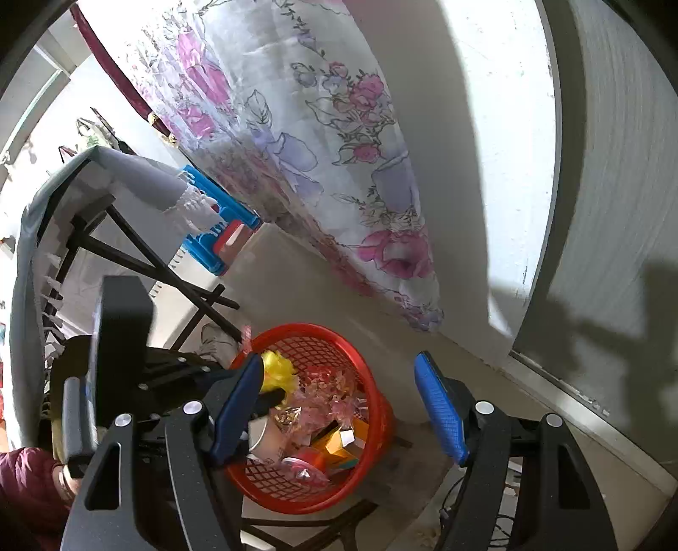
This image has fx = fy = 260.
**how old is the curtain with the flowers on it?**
Can't tell from the photo

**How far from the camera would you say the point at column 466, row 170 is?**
6.9 inches or so.

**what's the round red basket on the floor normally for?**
Holding trash or loose items

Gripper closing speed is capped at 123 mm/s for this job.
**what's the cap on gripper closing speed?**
123 mm/s

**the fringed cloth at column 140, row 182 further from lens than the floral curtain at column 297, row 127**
yes

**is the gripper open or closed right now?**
The gripper is open, with its two blue-padded fingers apart.

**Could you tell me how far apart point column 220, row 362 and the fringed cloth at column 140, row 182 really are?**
Straight line: 19.2 inches.

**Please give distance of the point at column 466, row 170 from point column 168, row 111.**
About 27.3 inches, straight-line.

